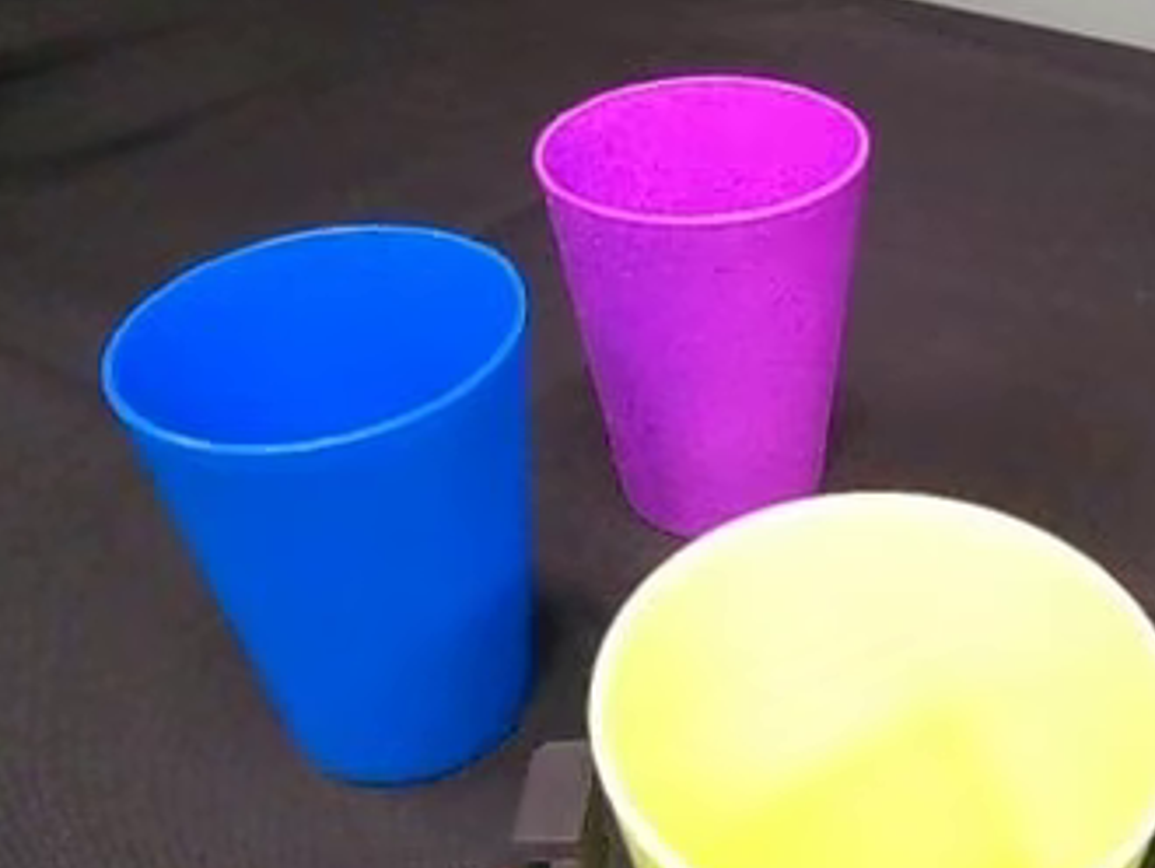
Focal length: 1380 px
The camera depth at the blue cup near <323, 400> is 249 millimetres.
The blue cup near <323, 400> has a width of 54 millimetres.
Comparing the purple cup near <743, 243> with the yellow-green cup near <890, 715>, the object at greater depth is the purple cup.
